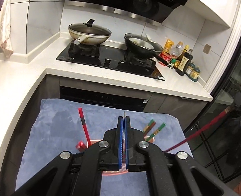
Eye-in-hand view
> Depth-wise, which is further back, the hob at (111, 61) or the white counter at (23, 77)?
The hob
> Kindly provide the distance between the blue cloth at (58, 123) and the spot at (217, 86).
Around 1235 mm
> Between the blue cloth at (58, 123) and the spot at (156, 38), what's closest to the camera?
The blue cloth at (58, 123)
